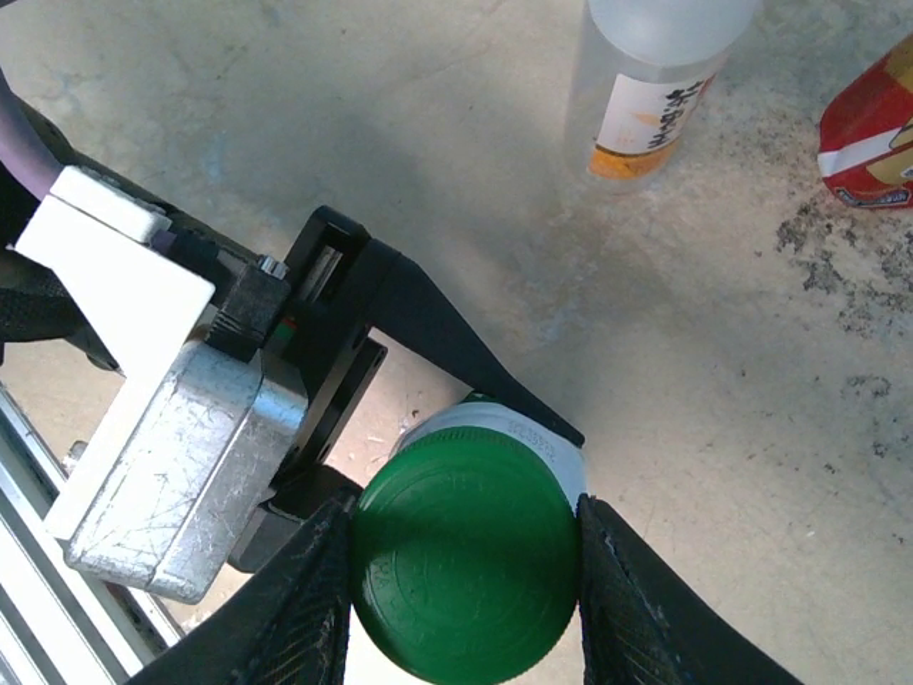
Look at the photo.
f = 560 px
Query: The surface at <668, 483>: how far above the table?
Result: ~0.000 metres
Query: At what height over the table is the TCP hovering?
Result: ~0.202 metres
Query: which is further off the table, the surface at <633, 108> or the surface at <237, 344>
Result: the surface at <237, 344>
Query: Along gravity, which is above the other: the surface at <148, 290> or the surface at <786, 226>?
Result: the surface at <148, 290>
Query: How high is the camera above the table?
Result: ~0.301 metres
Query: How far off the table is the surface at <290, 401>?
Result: ~0.207 metres
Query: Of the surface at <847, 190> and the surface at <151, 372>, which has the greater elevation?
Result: the surface at <151, 372>
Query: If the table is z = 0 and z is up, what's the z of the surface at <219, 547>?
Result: ~0.209 metres
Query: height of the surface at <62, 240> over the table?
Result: ~0.221 metres
